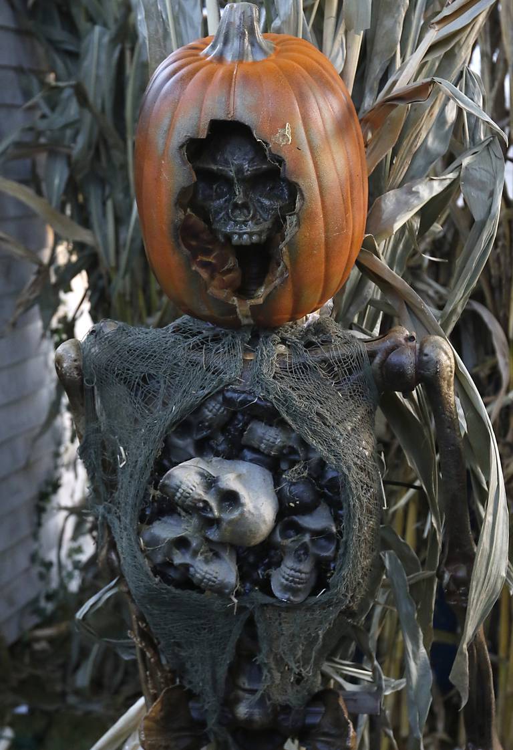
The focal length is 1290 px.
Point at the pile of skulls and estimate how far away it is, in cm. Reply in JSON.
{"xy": [242, 503], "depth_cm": 137.6}
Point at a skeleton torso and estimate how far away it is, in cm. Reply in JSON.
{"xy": [235, 492], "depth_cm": 137.7}
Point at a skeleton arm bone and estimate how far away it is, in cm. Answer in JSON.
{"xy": [440, 392], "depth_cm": 139.6}
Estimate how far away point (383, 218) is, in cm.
156.0
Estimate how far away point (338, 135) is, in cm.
137.7
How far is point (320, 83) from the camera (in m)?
1.379
